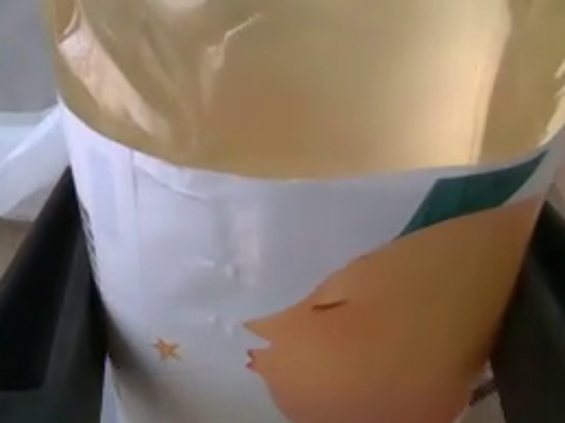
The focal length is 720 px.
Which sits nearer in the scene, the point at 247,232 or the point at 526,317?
the point at 247,232

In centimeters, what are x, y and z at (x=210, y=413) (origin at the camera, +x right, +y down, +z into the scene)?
(-0.9, 2.6, 9.3)

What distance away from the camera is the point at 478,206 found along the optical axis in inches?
3.00

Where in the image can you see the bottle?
[323,144]

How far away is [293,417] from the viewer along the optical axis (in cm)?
9.1

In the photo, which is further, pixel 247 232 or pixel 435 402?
pixel 435 402

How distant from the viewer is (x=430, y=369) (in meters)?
0.090

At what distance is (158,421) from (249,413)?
0.016 meters

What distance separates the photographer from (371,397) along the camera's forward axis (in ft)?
0.295

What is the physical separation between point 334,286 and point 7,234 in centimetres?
21.3

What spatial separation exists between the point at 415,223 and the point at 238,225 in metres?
0.018

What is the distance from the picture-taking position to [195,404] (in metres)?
0.093

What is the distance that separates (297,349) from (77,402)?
2.8cm

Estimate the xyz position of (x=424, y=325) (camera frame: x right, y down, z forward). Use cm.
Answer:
(1.6, 1.3, 8.4)

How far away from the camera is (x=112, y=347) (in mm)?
99

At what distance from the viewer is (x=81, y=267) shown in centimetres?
9.4

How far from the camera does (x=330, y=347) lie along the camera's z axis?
0.083 meters
